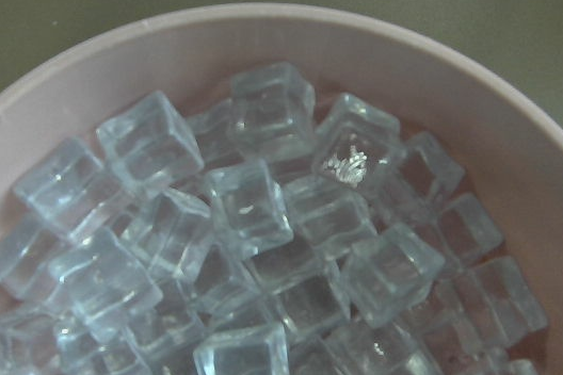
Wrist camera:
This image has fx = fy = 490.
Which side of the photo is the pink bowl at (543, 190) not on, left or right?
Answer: left
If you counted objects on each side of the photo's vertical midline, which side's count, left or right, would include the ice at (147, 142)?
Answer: left
